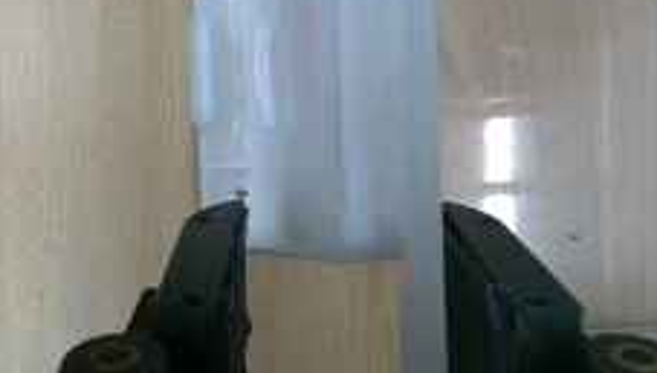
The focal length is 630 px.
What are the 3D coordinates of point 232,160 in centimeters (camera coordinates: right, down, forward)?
(-2.4, -0.6, 15.8)

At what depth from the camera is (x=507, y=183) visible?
0.168 metres

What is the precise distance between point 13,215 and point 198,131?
0.060 m

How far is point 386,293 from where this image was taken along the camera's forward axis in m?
0.168

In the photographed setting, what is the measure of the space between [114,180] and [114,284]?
0.029 meters

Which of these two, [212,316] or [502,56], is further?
[502,56]

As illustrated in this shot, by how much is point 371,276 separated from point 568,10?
8.6 cm

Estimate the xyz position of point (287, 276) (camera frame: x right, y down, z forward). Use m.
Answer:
(-0.011, 0.024, 0.169)

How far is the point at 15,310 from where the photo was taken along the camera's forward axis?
170 mm

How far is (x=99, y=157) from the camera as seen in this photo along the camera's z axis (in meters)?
0.170

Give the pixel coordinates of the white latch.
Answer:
(311,85)

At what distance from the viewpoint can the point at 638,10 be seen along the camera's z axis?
168 mm

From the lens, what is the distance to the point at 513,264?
0.083m

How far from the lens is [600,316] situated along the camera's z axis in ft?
0.550

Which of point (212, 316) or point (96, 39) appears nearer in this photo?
point (212, 316)

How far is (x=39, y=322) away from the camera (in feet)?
0.557
